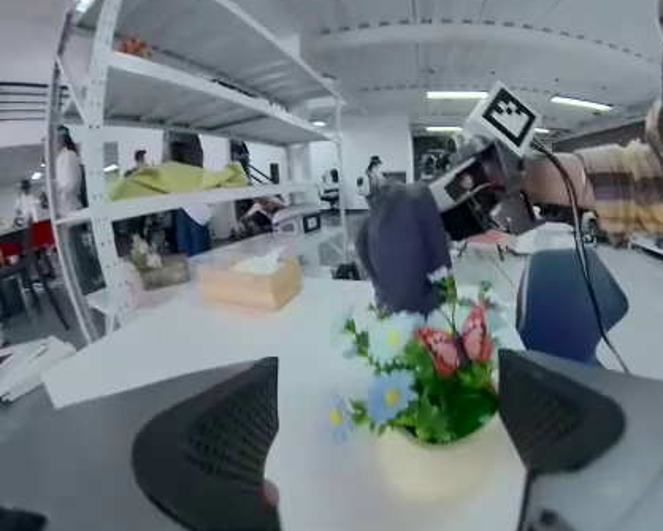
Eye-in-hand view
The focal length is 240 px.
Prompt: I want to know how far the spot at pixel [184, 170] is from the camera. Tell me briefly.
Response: About 0.958 m.

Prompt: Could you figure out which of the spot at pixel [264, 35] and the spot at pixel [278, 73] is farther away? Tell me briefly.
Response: The spot at pixel [278, 73] lies farther out.

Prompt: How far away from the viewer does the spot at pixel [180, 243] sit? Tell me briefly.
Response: The depth is 2.090 m.

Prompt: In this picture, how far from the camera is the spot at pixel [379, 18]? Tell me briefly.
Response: The spot at pixel [379, 18] sits about 1.738 m away.

